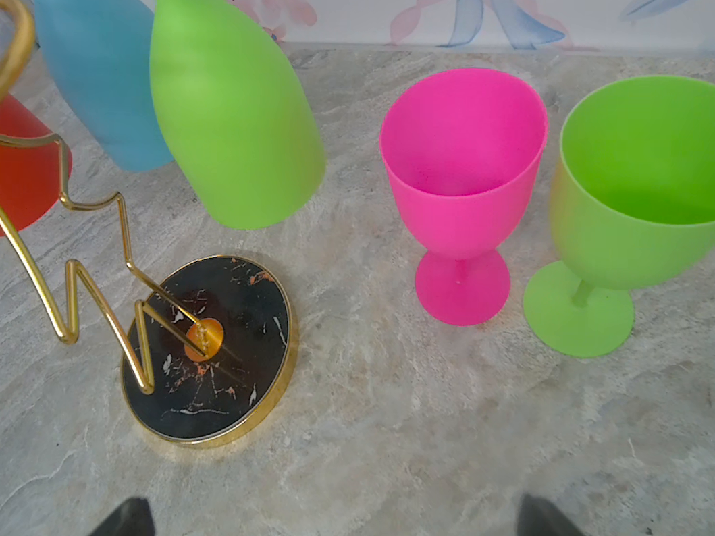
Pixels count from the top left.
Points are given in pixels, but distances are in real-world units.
Between the spot at pixel (391, 225) and the spot at pixel (116, 310), the distance is 27 cm.
The real-world distance between the spot at pixel (180, 248) and the spot at pixel (296, 316) is approximately 15 cm.
For the spot at pixel (416, 111) versus the spot at pixel (296, 316), closer to the camera is the spot at pixel (416, 111).
